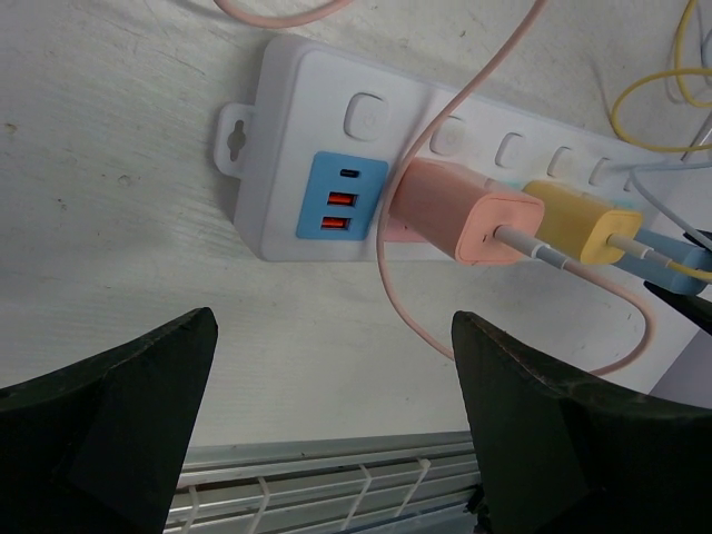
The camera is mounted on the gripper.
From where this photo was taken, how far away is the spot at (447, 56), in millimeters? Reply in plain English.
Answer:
The distance between the lens and the spot at (447, 56) is 195 mm.
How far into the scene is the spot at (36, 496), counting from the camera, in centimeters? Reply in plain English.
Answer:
The spot at (36, 496) lies at roughly 6.7 cm from the camera.
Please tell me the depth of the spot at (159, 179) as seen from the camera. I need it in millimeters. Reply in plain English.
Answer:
Looking through the camera, the spot at (159, 179) is about 160 mm away.
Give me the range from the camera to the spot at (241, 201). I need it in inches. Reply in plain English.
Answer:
The spot at (241, 201) appears at a camera distance of 6.7 in.
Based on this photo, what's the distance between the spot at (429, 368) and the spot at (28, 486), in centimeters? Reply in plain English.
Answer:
The segment joining the spot at (429, 368) and the spot at (28, 486) has a length of 27.6 cm.
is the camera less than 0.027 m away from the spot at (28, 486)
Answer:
Nope
